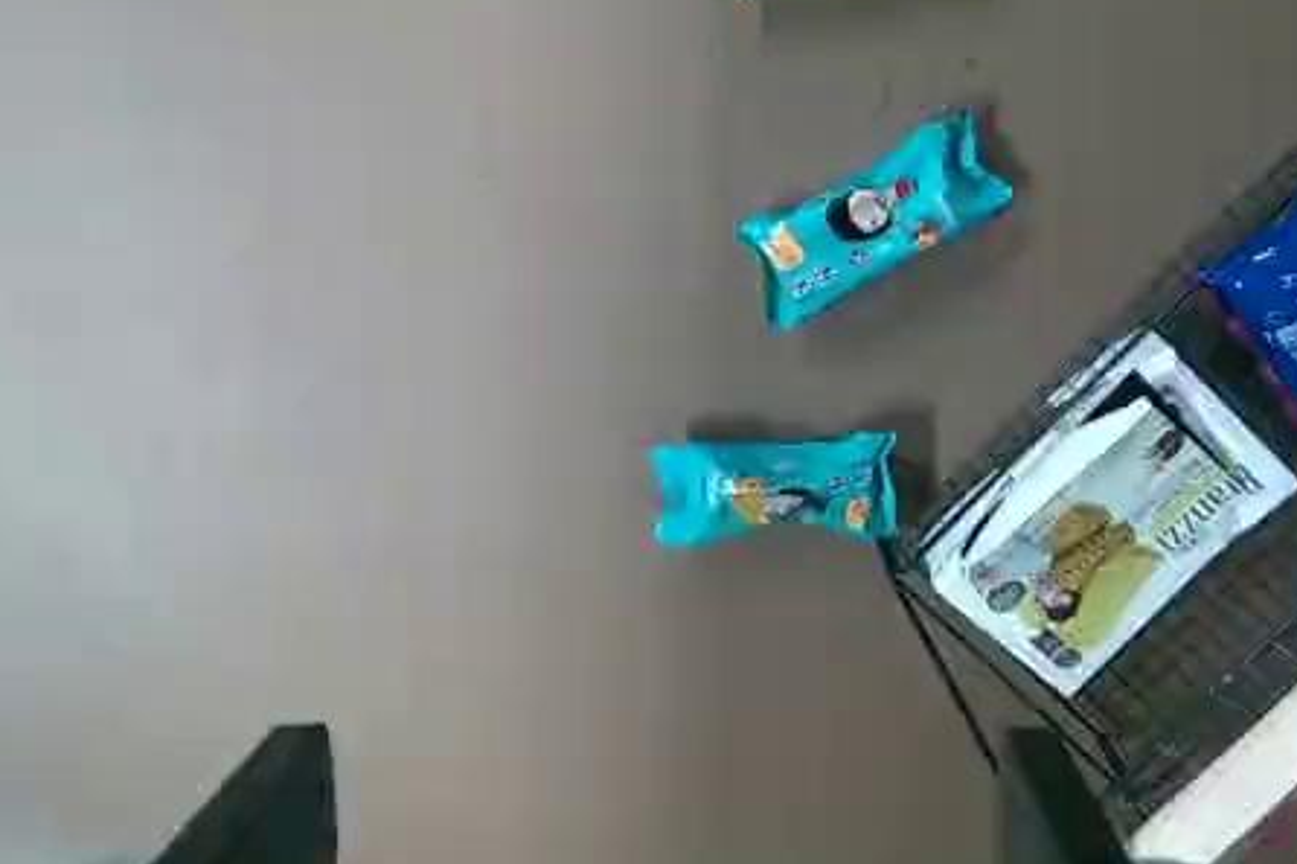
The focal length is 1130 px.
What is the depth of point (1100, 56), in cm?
54.4
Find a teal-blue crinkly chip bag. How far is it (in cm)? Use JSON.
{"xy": [821, 248], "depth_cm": 53.0}
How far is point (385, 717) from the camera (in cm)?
62.1
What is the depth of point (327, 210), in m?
0.565
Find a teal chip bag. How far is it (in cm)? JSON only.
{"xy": [722, 490], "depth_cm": 54.9}
